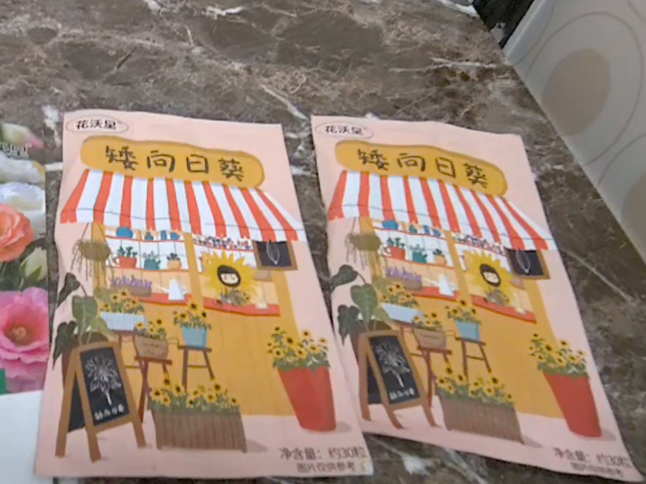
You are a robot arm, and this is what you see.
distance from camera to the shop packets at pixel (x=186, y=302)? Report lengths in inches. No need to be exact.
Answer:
9 inches
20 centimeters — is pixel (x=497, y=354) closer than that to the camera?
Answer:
No
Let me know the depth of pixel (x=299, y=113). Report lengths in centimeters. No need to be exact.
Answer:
34 centimeters
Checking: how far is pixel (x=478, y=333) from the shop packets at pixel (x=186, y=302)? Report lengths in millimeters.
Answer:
124 millimeters
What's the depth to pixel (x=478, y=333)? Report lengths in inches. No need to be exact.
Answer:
11 inches
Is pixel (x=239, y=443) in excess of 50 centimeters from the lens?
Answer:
No
